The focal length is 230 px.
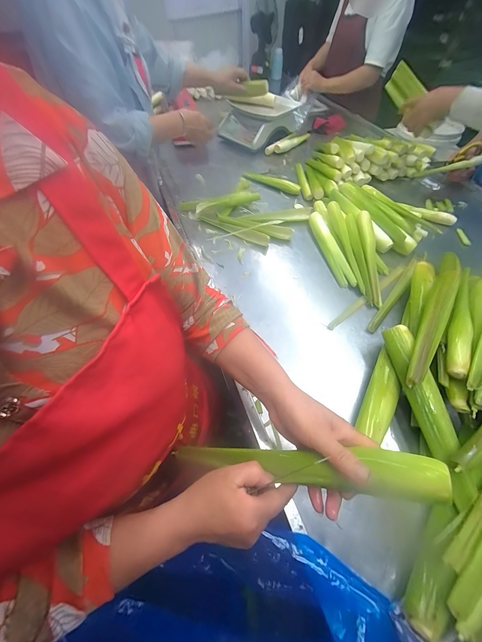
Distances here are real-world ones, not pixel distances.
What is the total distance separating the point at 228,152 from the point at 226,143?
6.0 centimetres

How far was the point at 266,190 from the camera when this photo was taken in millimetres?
871

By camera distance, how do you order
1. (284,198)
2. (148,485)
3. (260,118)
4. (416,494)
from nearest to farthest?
(416,494) → (148,485) → (284,198) → (260,118)

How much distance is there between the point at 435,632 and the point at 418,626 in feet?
0.05

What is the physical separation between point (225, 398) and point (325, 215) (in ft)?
2.73

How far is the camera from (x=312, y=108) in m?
1.37

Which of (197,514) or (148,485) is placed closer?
(197,514)

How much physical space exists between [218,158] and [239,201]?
0.45 metres

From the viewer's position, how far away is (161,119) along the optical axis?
0.69 metres

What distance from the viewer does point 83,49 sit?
47.3cm

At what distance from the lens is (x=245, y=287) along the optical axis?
2.017 ft

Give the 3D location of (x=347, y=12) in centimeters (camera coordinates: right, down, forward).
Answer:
(46.0, -132.7, 100.5)

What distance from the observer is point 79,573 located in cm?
20.9

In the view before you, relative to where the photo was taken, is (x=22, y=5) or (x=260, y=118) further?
(x=260, y=118)

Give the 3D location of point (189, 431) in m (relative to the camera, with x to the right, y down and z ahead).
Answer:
(-0.085, 0.180, 0.381)

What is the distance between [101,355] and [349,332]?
1.674 ft

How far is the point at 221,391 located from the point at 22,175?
1.03 meters

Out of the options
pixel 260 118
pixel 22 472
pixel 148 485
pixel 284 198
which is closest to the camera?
pixel 22 472

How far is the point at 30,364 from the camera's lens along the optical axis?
151 millimetres

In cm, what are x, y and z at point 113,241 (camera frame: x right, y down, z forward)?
(-9.6, -6.0, 17.7)

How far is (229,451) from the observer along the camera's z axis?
29.6 centimetres

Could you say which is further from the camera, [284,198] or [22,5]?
[284,198]

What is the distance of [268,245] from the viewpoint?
695mm
